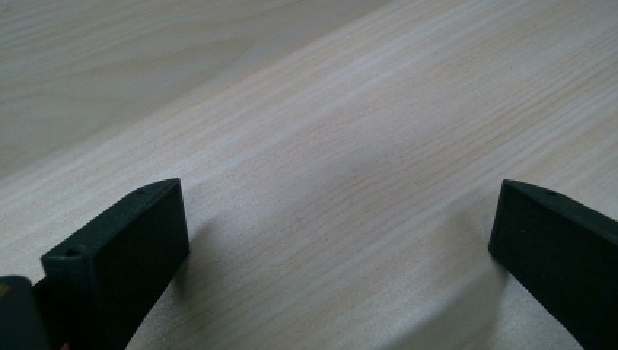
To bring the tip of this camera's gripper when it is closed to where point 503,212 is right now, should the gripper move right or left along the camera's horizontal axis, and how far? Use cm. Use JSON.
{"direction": "right", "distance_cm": 4.7}

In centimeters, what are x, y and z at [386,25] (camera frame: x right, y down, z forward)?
(4.4, -8.5, 18.0)

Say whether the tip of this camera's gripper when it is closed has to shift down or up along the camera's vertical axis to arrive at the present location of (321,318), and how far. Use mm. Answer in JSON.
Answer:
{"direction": "down", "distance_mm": 45}

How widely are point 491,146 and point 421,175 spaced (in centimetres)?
3.8

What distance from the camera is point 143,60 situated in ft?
0.565

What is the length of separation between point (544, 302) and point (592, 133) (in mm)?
113

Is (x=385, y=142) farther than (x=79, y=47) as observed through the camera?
No

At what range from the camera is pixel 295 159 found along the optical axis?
0.145 metres

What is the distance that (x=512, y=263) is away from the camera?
3.53 inches

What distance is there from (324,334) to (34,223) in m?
0.129

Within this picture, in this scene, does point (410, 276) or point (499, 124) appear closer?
point (410, 276)

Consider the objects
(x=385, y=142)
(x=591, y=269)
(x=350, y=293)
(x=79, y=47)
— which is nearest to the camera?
(x=591, y=269)

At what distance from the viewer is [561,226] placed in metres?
0.073

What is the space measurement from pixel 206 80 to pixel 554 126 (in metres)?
0.174

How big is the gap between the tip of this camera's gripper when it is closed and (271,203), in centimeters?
3.4

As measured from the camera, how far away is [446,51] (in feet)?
0.563

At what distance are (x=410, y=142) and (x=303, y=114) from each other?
0.172 feet

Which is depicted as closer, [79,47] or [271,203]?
[271,203]

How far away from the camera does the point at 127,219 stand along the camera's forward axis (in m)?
0.070

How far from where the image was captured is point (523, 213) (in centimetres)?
8.4

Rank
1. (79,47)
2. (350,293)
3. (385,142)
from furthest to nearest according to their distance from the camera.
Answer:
(79,47)
(385,142)
(350,293)

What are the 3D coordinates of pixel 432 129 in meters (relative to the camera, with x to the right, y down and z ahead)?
(0.059, -0.022, 0.150)

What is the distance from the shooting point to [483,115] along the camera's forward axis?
153 mm

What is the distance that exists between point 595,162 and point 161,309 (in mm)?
186

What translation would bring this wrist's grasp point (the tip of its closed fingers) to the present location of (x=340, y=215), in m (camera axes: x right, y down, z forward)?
(0.004, 0.009, 0.020)

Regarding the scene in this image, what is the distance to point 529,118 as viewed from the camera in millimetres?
152

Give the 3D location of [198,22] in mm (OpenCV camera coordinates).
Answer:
(-64, -90, 184)
